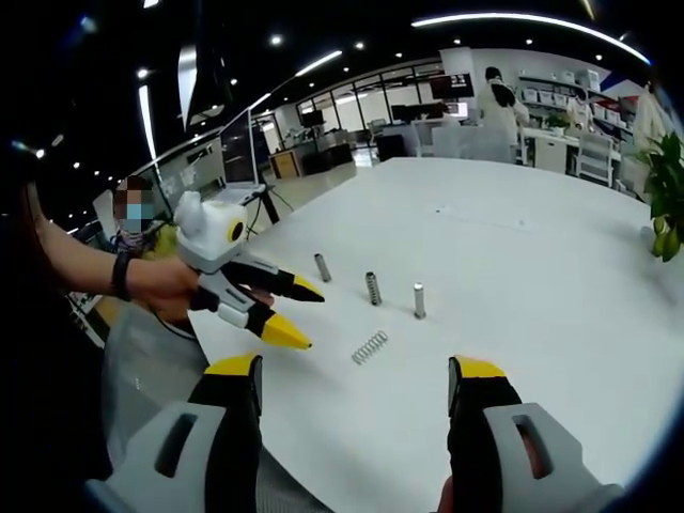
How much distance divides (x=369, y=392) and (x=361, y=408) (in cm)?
2.2

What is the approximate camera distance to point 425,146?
2114 millimetres

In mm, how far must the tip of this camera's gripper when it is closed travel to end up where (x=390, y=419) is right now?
137

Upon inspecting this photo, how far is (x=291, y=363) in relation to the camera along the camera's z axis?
0.287 meters

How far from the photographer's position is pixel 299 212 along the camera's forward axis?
775 mm

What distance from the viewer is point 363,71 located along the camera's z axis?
4354 mm

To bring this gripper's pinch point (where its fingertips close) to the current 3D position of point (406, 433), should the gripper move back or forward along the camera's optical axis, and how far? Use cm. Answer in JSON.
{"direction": "forward", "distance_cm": 5.5}

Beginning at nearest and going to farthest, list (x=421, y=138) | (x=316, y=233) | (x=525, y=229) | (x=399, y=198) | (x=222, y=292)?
(x=222, y=292)
(x=525, y=229)
(x=316, y=233)
(x=399, y=198)
(x=421, y=138)

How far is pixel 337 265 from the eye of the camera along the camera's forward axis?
45.6 centimetres

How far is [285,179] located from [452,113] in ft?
12.887

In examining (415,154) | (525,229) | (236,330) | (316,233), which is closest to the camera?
(236,330)

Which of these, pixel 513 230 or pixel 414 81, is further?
pixel 414 81

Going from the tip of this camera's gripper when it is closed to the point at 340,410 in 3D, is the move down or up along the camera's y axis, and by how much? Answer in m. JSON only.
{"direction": "down", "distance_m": 0.110}

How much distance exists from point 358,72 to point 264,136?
3072 mm

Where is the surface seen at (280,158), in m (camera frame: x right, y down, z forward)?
(-1.676, -2.412, 4.760)

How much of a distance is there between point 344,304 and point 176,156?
6.517 m

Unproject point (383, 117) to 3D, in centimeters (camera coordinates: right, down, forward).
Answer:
(81.4, -375.3, 500.3)

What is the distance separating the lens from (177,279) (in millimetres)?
197

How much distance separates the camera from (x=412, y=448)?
0.165 metres

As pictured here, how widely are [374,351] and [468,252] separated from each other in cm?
25.6

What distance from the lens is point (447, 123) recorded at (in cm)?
185.5

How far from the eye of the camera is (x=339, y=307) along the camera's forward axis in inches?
14.17

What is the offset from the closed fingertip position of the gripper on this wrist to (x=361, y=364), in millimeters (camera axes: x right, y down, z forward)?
(9, 70, 140)

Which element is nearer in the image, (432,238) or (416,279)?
(416,279)

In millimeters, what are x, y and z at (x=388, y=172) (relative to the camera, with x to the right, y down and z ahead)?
(162, -391, 937)

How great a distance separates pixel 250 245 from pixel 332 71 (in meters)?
6.230

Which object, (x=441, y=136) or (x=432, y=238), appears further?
(x=441, y=136)
